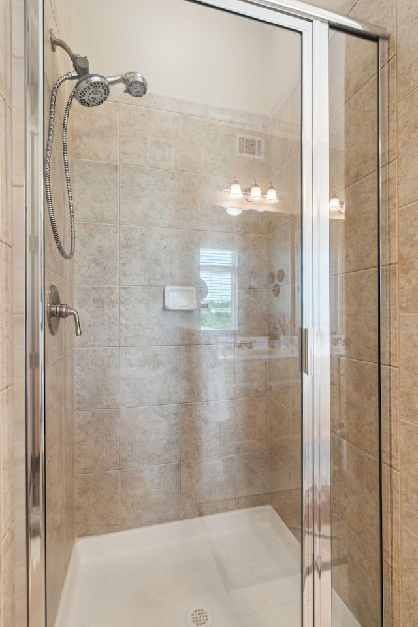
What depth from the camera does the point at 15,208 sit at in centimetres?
66

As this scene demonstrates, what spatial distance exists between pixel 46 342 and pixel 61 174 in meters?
0.48

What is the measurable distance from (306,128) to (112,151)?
0.62 meters

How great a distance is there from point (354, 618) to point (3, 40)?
169cm

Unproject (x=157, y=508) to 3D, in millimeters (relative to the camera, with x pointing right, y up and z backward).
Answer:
(-177, -673, -1094)

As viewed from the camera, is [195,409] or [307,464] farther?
[195,409]

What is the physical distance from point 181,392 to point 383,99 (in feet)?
3.70

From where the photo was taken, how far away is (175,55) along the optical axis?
3.32 ft

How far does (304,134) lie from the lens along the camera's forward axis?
0.94 meters

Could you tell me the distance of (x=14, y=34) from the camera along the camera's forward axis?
2.13ft

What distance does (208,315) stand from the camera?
1086mm

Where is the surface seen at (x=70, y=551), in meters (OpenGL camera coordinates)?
(-0.44, -0.76, -1.01)

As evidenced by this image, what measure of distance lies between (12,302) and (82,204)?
500 millimetres

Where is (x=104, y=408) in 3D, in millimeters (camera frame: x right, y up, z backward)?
(-356, -324, -1081)

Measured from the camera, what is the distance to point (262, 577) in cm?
101

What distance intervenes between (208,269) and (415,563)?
102cm

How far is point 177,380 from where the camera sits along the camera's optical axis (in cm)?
113

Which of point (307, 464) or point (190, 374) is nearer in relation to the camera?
point (307, 464)

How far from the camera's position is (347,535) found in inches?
37.4

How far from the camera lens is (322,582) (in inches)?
35.6
